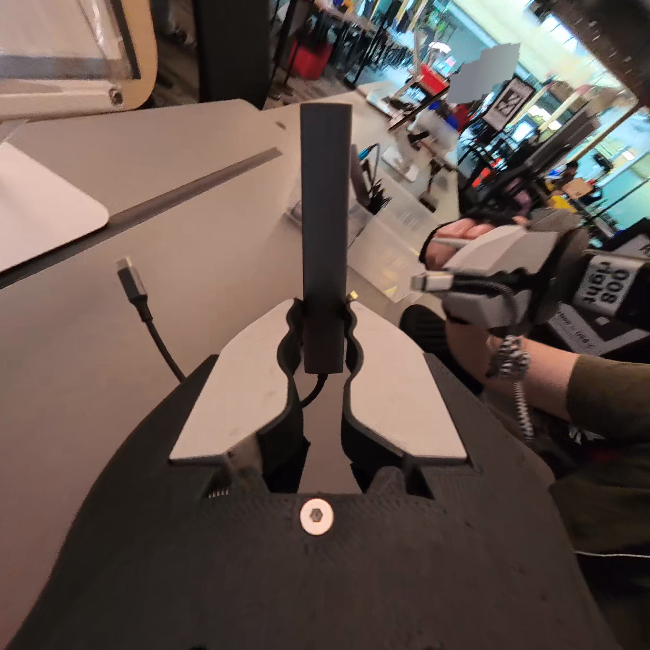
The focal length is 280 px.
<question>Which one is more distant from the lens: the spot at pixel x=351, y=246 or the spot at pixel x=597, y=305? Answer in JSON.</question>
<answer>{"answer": "spot at pixel x=351, y=246"}</answer>
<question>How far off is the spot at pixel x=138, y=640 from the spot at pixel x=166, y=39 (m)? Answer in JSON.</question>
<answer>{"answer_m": 3.573}</answer>
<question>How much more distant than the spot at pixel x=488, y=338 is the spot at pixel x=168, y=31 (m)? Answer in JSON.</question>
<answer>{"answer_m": 1.863}</answer>
